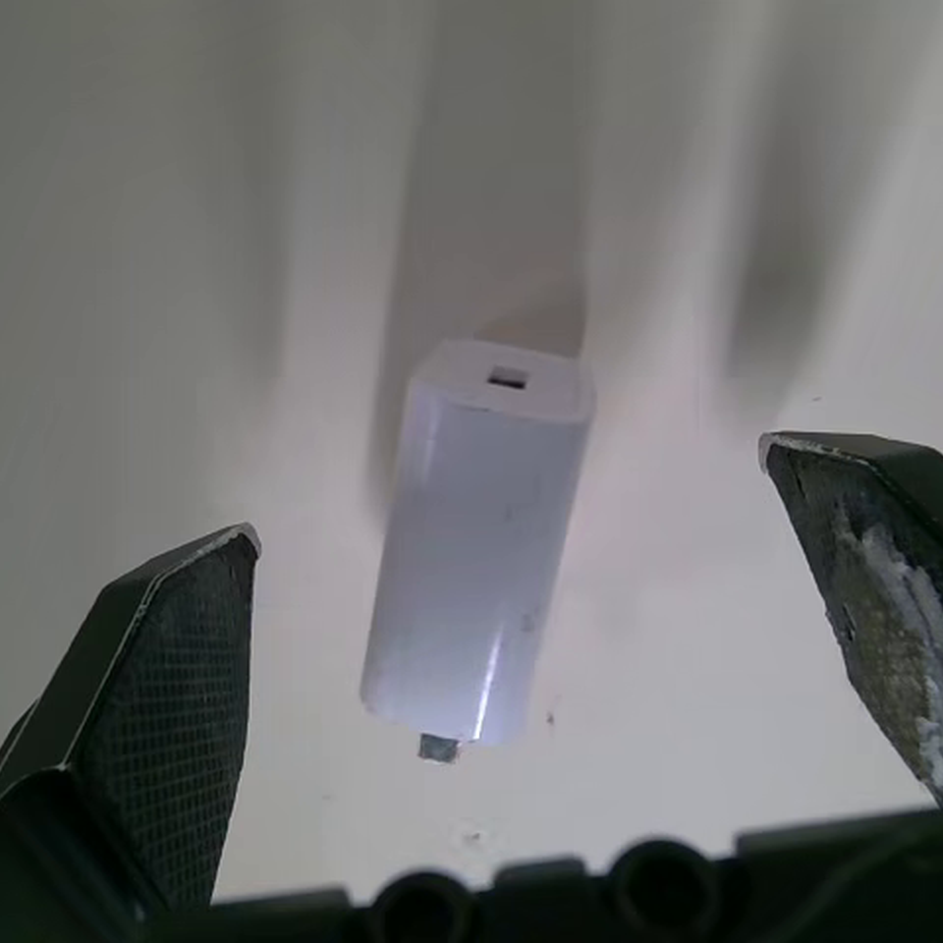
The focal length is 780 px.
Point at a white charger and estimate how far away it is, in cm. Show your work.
Pixel: (478, 541)
Edge pixels: (425, 733), (513, 346)
Span in pixels = sqrt((513 - 425)**2 + (733 - 346)**2) = 397 px
Real span ~ 5.2 cm
Depth = focal length * real span / span in pixels = 780 * 5.2 / 397 = 10.2 cm
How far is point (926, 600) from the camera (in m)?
0.070
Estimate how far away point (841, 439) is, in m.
0.090
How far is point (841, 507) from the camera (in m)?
0.083
